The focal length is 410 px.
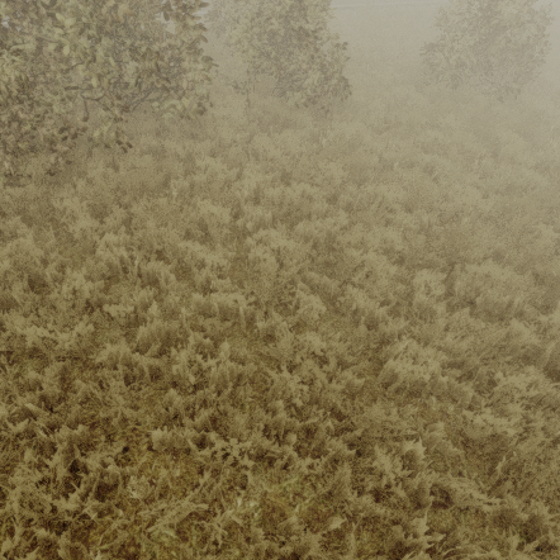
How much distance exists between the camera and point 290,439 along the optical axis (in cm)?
397

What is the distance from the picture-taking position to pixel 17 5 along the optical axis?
5539mm

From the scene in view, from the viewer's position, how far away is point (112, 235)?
5444mm

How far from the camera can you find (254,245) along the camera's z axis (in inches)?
231

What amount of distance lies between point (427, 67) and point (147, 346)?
1196 centimetres

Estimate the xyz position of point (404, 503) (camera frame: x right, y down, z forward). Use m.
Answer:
(1.13, 2.08, 3.99)

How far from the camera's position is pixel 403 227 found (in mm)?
6316

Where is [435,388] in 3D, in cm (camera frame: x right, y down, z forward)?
(172, 122, 487)

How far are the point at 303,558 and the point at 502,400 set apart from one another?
9.34ft

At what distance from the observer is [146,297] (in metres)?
4.66

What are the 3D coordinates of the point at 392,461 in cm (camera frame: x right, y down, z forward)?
(103, 171, 402)

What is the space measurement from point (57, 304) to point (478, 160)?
27.1ft

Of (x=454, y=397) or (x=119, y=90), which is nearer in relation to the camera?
(x=454, y=397)

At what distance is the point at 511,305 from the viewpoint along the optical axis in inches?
238

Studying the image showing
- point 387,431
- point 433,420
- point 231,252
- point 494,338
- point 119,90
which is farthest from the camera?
point 119,90

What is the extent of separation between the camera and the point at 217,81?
9427mm

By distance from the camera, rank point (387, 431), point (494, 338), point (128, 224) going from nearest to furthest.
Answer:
point (387, 431) → point (494, 338) → point (128, 224)

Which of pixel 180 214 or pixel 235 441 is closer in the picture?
pixel 235 441

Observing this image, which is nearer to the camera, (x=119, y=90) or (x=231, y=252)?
(x=231, y=252)

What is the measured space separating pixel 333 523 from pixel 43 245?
15.6 feet

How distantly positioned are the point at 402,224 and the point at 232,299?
320 centimetres

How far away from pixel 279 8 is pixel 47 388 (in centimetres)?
812

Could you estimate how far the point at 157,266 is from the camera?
207 inches
